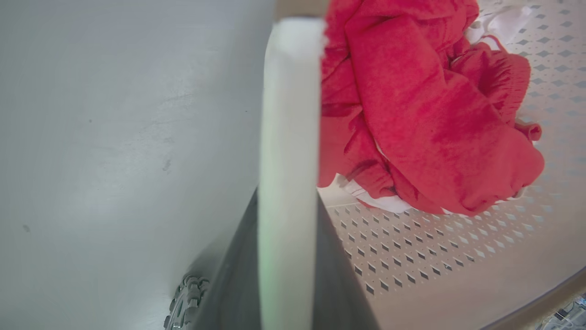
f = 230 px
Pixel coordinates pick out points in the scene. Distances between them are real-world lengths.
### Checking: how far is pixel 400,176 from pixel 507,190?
Approx. 9.1 cm.

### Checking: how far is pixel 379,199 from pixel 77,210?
Approx. 43.3 cm.

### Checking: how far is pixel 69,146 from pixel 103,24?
Approx. 16.9 cm.

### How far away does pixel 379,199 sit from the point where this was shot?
Approx. 24.2 cm.

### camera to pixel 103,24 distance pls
Approx. 24.6 cm.

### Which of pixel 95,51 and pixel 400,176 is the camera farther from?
Pixel 95,51.

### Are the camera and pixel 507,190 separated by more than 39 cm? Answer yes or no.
No.

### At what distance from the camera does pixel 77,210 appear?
Approx. 33.1 cm.

